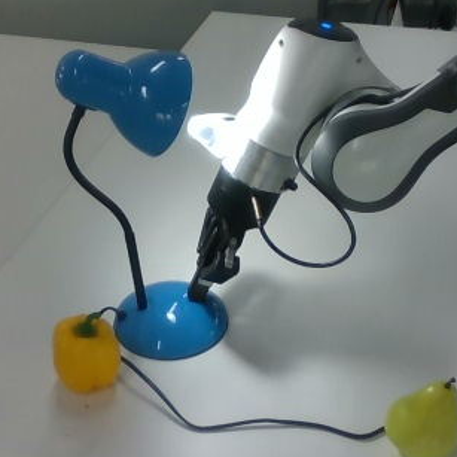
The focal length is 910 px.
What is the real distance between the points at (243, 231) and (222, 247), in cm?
3.0
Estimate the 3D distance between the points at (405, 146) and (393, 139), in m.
0.01
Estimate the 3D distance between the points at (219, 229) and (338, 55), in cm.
24.5
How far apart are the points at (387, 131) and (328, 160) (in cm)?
6.1
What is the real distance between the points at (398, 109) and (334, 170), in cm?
8.0
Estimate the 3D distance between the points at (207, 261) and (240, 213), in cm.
8.6
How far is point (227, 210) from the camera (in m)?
0.99
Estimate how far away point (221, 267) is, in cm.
99.6
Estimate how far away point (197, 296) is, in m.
1.08
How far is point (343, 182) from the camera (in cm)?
84.9
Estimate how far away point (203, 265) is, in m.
1.05
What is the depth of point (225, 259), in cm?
100.1
